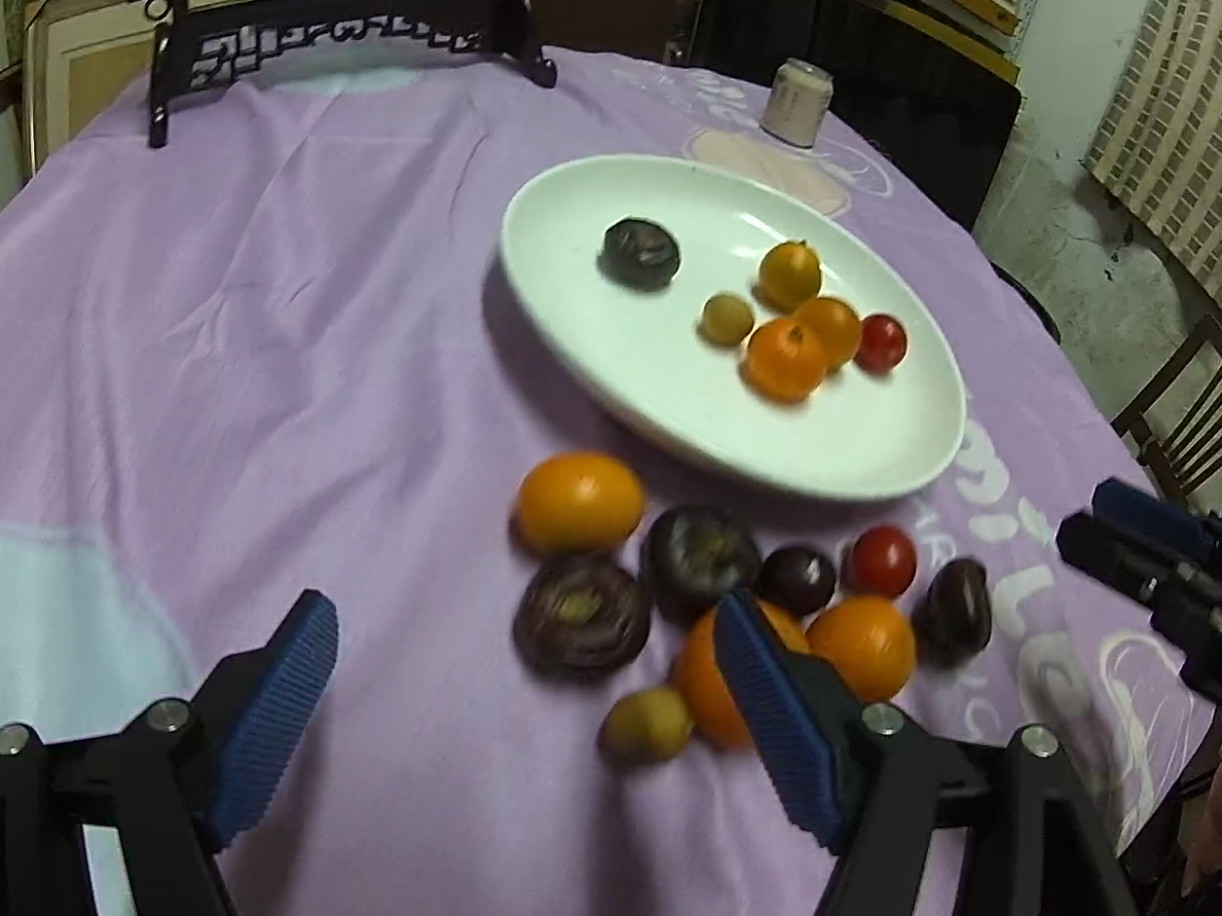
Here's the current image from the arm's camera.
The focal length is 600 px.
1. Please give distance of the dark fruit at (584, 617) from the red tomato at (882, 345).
approximately 0.225 metres
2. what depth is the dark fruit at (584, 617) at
approximately 0.168 metres
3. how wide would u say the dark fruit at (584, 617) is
approximately 0.040 metres
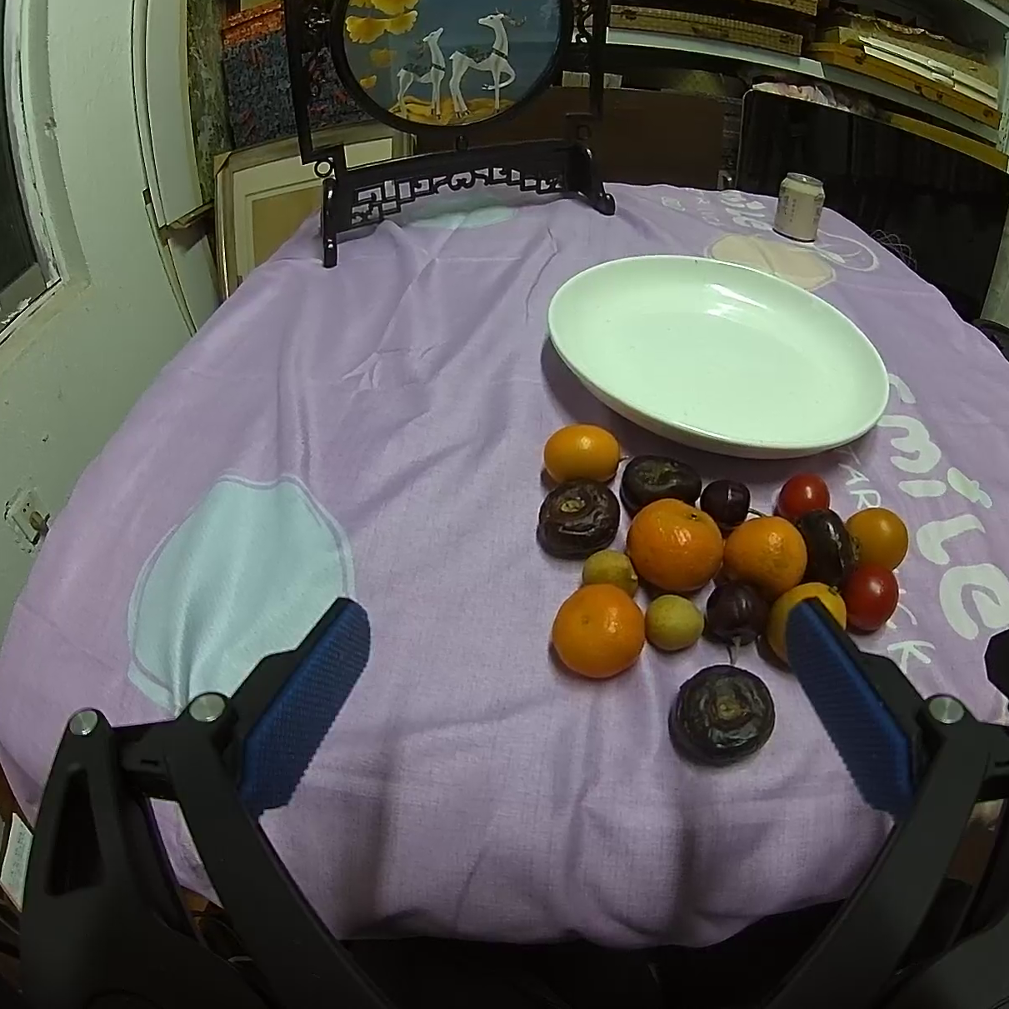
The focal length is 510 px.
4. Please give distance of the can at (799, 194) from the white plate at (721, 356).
approximately 0.397 metres
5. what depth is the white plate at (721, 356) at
approximately 0.375 metres
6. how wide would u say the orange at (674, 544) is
approximately 0.045 metres
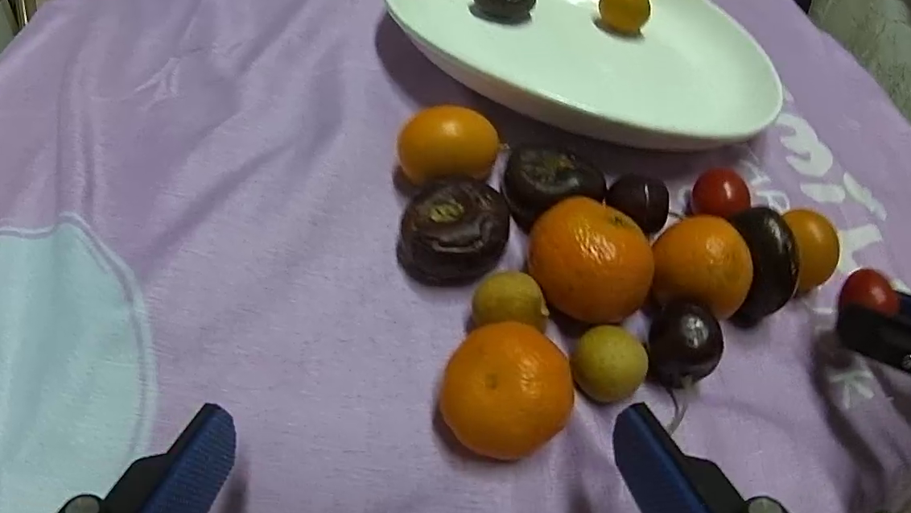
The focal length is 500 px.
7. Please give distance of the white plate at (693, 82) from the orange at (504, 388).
approximately 0.252 metres
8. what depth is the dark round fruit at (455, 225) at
approximately 0.169 metres
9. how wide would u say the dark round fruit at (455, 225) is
approximately 0.038 metres
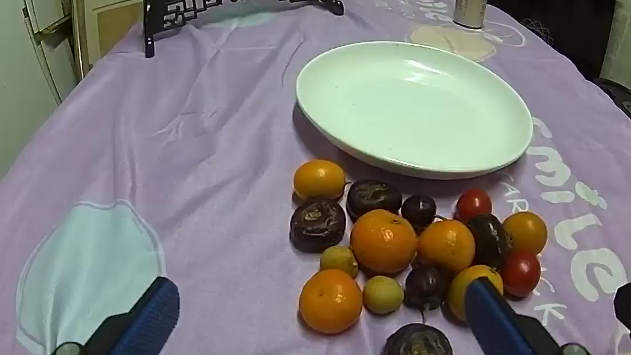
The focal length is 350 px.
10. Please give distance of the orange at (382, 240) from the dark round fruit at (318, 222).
approximately 0.049 metres
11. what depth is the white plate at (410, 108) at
approximately 0.375 metres
